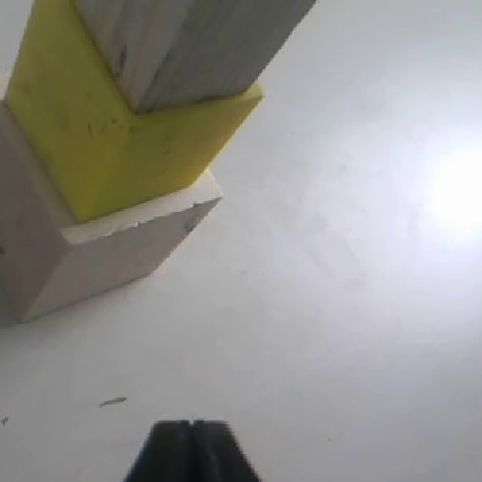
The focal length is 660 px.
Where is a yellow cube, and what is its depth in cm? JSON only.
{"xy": [119, 128], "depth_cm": 21.1}
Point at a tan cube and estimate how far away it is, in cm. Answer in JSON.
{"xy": [186, 46], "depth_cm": 18.8}
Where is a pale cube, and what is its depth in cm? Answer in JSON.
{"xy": [104, 261], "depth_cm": 28.6}
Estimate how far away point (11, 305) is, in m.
0.311
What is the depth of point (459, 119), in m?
0.556
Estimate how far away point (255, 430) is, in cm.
34.5
